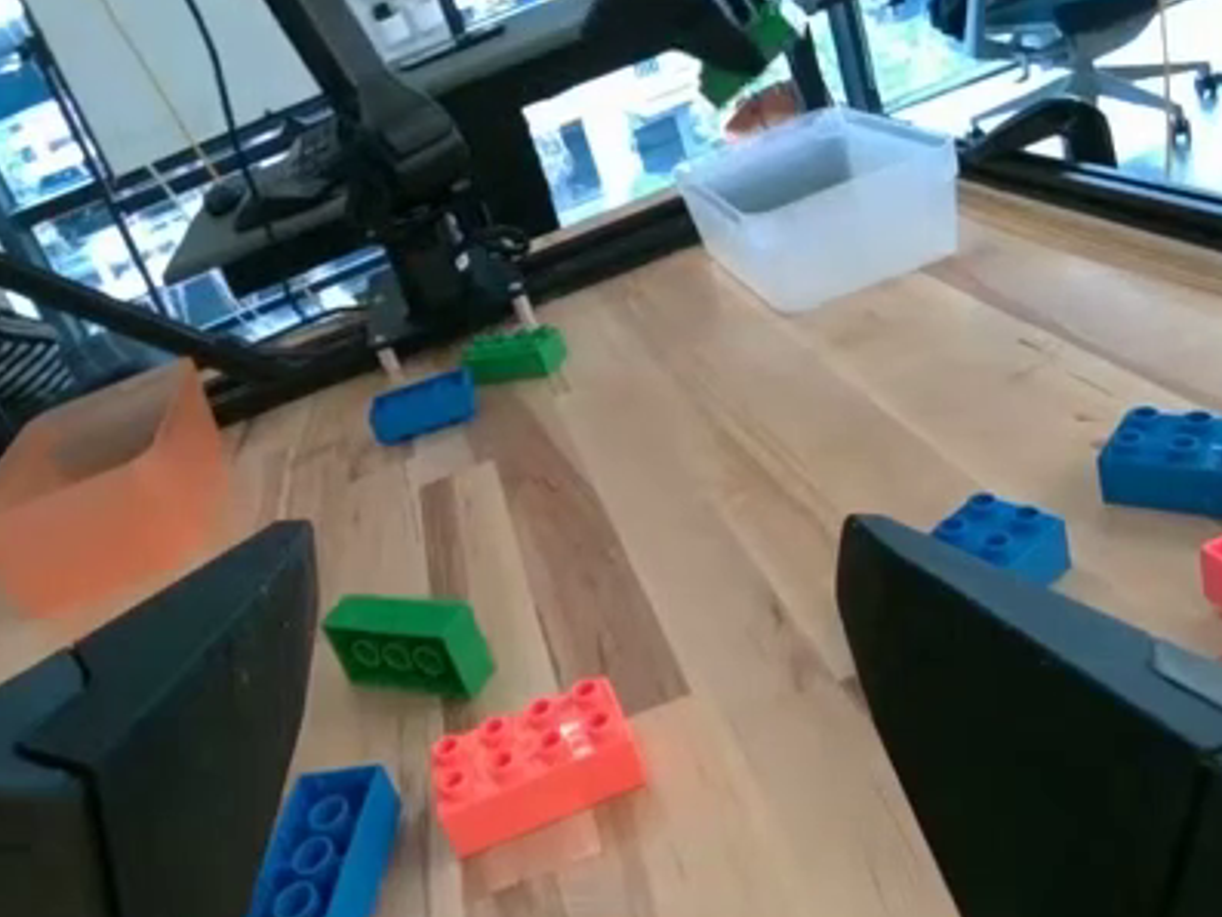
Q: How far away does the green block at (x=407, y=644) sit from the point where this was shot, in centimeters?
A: The green block at (x=407, y=644) sits about 38 cm away.
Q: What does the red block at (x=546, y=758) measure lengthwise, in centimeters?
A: Approximately 6 cm.
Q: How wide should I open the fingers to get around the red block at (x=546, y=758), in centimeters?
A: 3 cm or so.
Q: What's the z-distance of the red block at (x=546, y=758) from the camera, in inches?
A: 12 in or so.
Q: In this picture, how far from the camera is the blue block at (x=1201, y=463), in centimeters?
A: 32 cm or so.
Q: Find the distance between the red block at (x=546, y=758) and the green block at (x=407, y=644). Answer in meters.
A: About 0.09 m, straight-line.
